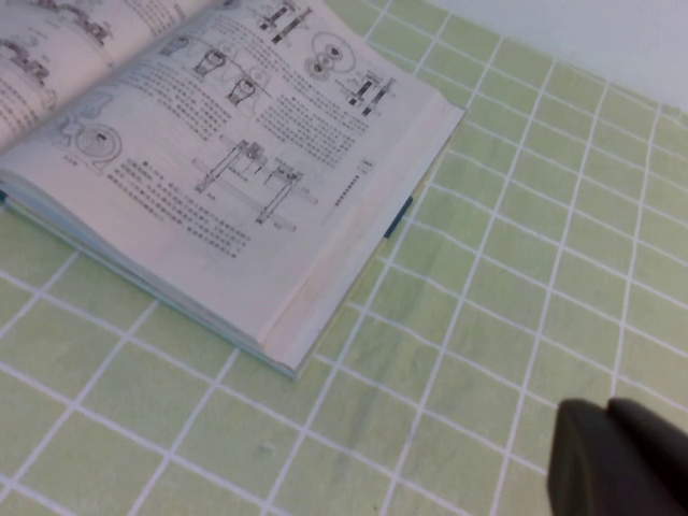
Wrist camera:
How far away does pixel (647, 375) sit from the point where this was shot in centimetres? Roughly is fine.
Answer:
39 cm
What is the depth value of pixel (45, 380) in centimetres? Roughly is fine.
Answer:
30 cm
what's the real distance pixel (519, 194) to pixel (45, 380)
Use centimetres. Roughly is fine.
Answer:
32 cm
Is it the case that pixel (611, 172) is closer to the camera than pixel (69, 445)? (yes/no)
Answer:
No
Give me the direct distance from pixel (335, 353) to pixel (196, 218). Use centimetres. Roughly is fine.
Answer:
10 cm
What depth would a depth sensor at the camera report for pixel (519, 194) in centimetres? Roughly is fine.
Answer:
45 cm
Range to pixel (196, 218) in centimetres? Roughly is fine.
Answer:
35 cm
